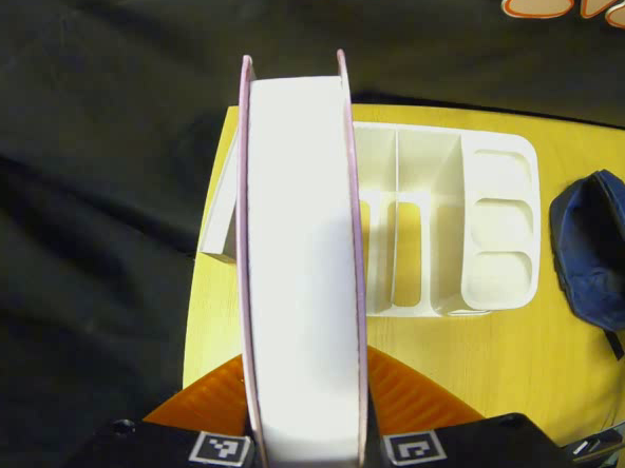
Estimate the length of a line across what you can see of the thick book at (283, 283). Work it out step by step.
Real size ≈ 4.0 cm
Opposite edges: (238, 286), (365, 278)
Apparent size = √((365 − 238)² + (286 − 278)²) = 127 px
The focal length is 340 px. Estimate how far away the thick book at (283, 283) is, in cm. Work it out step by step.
Distance = focal length × real size ÷ apparent size = 340 × 4.0 ÷ 127 = 10.7 cm
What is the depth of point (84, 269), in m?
0.56
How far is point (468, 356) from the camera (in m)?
0.43
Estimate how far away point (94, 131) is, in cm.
45.0
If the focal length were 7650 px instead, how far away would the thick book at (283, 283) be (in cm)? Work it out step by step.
Distance = focal length × real size ÷ apparent size = 7650 × 4.0 ÷ 127 = 240.9 cm
